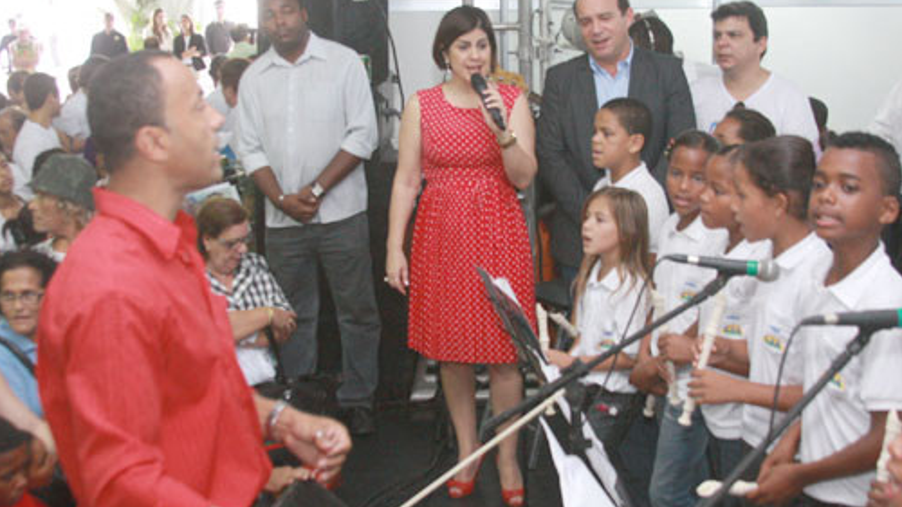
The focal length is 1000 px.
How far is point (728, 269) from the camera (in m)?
1.767
